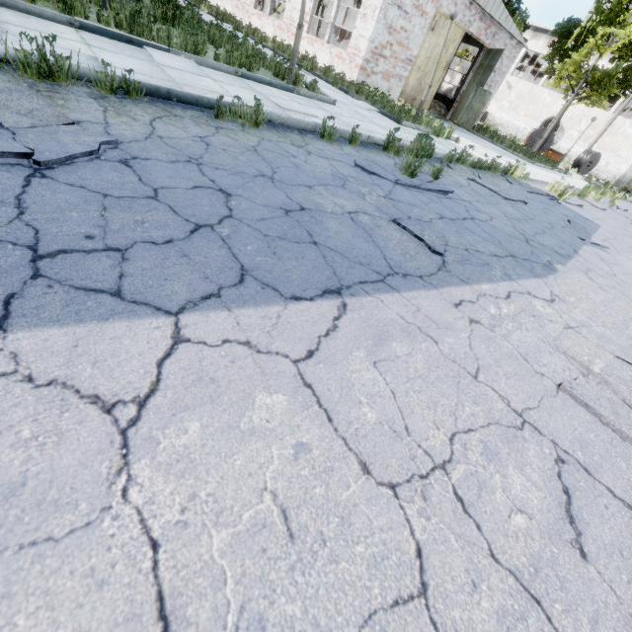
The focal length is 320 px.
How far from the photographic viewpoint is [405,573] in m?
1.13

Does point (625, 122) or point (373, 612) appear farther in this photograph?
point (625, 122)

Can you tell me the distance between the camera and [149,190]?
2.43 metres

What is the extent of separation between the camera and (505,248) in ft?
14.6

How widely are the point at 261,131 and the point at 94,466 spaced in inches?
187

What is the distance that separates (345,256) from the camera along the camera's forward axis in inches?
107

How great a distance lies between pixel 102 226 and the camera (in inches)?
76.4

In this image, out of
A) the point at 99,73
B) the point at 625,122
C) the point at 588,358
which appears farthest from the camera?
the point at 625,122

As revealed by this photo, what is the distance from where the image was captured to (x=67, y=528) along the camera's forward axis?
0.93 m

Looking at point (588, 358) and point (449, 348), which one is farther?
point (588, 358)

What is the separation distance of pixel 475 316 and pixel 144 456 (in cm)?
258

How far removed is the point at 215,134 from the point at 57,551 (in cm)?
415

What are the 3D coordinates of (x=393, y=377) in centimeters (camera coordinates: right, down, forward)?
(45, 36, 183)

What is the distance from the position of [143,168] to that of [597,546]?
3785 mm

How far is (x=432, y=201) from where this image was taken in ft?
16.2

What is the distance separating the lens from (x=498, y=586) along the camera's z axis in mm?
1207

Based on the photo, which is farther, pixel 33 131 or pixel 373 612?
pixel 33 131

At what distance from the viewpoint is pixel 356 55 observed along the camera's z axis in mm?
14992

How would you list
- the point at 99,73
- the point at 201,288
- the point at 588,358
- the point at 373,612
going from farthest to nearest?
1. the point at 99,73
2. the point at 588,358
3. the point at 201,288
4. the point at 373,612

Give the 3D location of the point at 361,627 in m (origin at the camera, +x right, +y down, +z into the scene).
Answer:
(0.14, 0.97, 0.99)

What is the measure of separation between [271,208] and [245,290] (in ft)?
4.10

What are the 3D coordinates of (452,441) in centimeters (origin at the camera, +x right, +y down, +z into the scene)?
(71, 65, 164)

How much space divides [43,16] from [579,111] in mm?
47009
